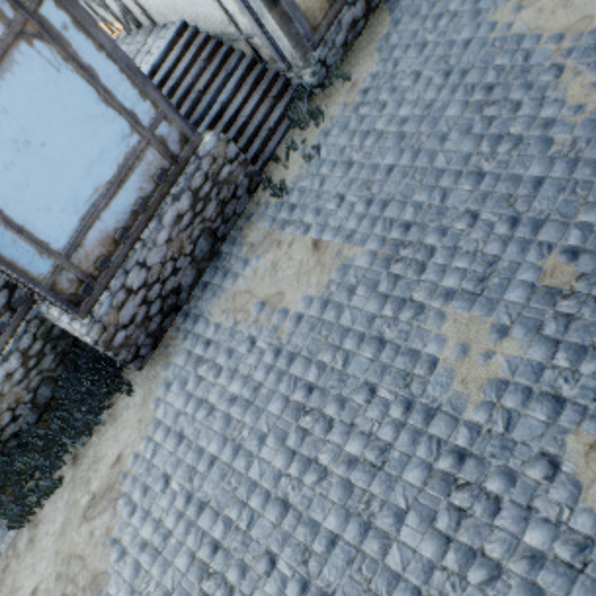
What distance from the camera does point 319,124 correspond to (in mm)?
9468

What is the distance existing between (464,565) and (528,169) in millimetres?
4191

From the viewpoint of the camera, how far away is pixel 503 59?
8.07 m

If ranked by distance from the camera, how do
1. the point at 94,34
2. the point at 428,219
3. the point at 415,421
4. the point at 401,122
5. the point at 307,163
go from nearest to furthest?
the point at 415,421 < the point at 428,219 < the point at 94,34 < the point at 401,122 < the point at 307,163

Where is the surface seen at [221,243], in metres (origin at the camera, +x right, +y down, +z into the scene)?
(-1.10, -0.71, 9.35)

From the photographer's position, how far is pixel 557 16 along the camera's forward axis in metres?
7.93

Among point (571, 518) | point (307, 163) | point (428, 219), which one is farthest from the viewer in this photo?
point (307, 163)

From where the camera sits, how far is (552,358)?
18.0ft

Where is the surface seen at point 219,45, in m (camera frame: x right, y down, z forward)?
(-1.19, -3.76, 10.47)

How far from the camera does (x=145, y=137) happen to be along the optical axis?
857cm

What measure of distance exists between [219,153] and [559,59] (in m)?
4.35

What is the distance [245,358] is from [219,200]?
8.46 feet

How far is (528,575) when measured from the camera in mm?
4536

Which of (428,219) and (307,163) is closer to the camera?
(428,219)

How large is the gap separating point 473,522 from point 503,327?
1.90m

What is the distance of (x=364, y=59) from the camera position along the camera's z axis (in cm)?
982

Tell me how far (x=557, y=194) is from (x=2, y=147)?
6028 mm

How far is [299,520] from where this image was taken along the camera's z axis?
5.97 m

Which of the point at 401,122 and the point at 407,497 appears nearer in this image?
the point at 407,497

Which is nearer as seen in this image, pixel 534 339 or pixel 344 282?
pixel 534 339

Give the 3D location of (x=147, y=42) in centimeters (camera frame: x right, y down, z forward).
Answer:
(-244, -404, 1111)

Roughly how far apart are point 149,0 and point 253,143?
2875 mm

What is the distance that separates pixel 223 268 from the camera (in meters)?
9.03
